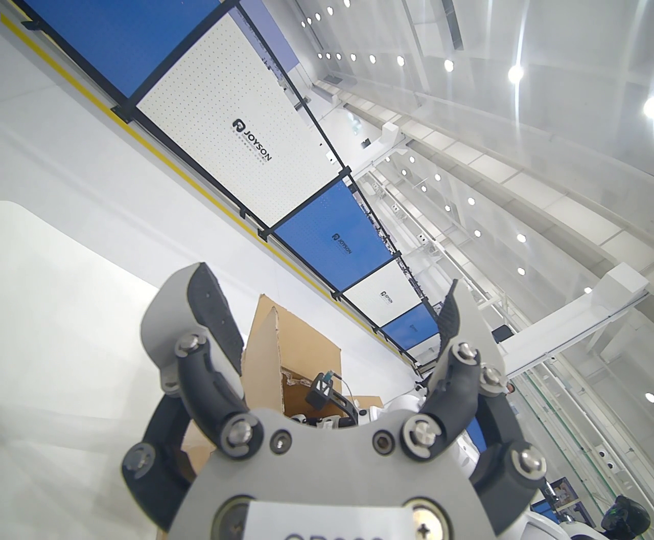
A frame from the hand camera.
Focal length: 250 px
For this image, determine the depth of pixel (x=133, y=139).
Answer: 1774 millimeters
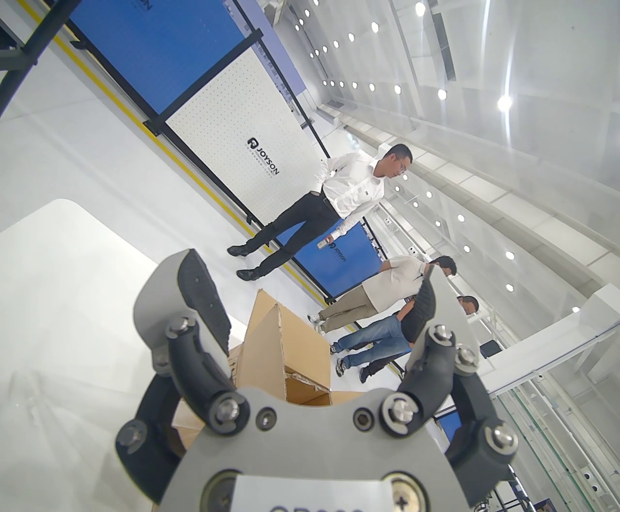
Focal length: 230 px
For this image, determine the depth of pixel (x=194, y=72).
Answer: 1867 millimeters
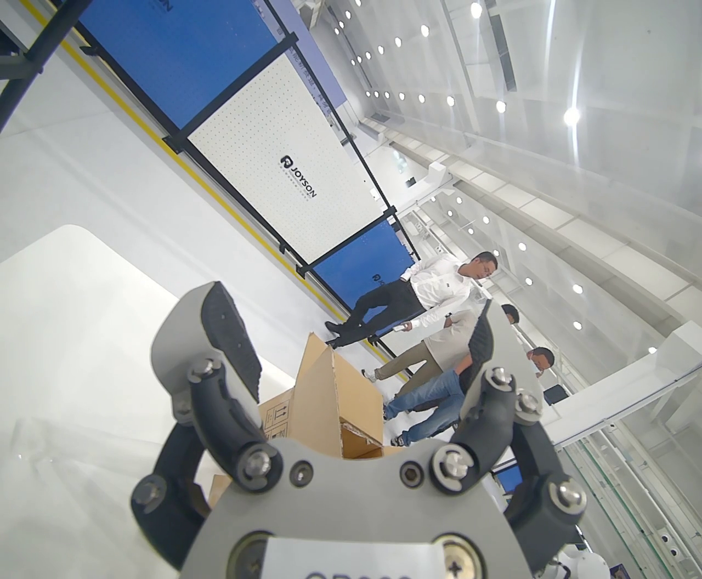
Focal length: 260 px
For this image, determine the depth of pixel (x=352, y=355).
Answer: 2792 millimeters
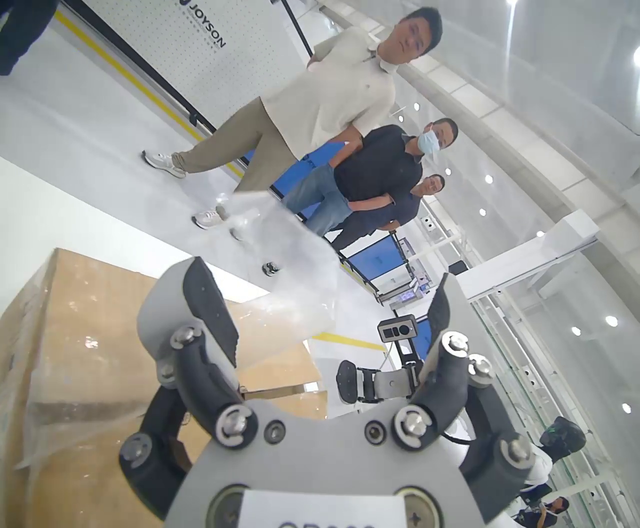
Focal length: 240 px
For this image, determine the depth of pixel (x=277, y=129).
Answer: 1246 millimeters
